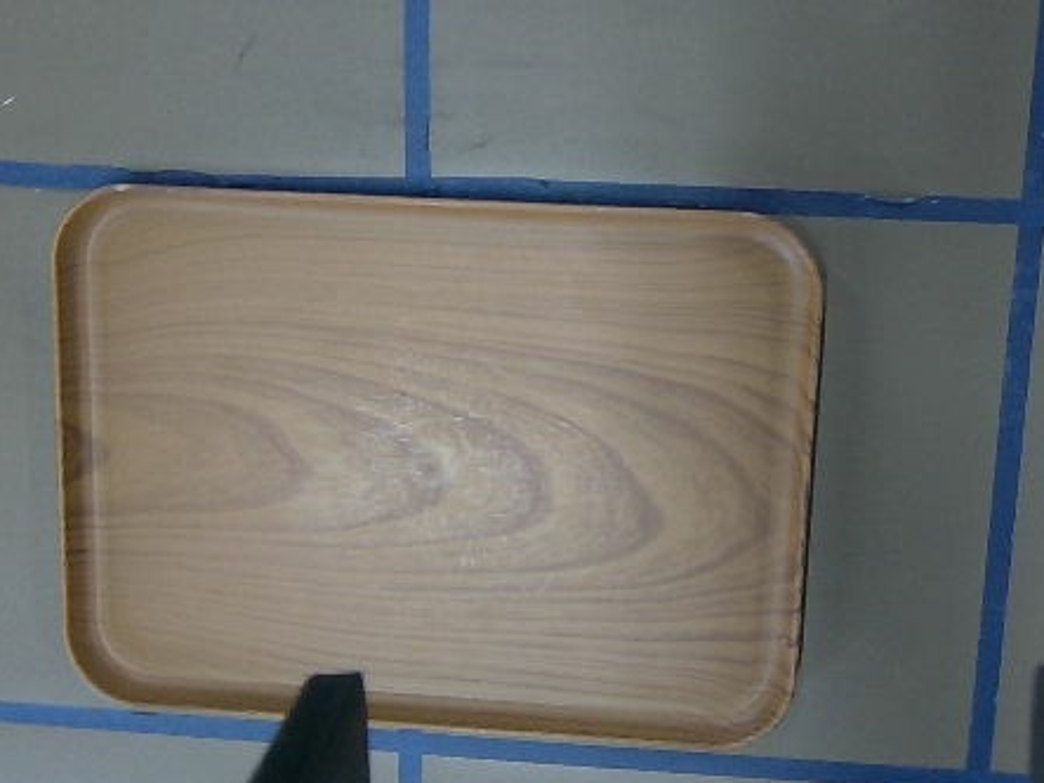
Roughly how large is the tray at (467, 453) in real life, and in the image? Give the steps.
True size ≈ 31.5 cm
Edges: (63, 450), (807, 483)
Apparent size = √((807 - 63)² + (483 - 450)²) = 745 px
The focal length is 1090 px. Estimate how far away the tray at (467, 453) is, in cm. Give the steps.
Distance from the camera = focal length × true size / apparent size = 1090 × 31.5 / 745 = 46.1 cm
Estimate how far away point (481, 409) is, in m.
0.454
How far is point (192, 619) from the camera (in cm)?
47.6
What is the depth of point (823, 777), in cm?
46.9
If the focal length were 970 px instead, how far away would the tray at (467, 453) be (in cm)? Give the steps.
Distance from the camera = focal length × true size / apparent size = 970 × 31.5 / 745 = 41.0 cm
